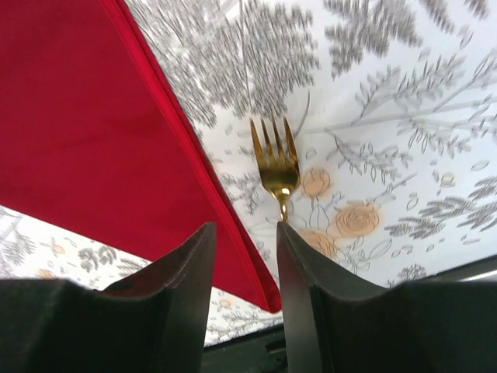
The approach depth from the fingertips to the gold fork at (280,175) is about 4.3 cm.
From the end effector fingertips to the red napkin at (104,161) it is 10.9 cm.
Lining my fingers up with the gold fork at (280,175) takes a sideways move of 2.0 cm right.
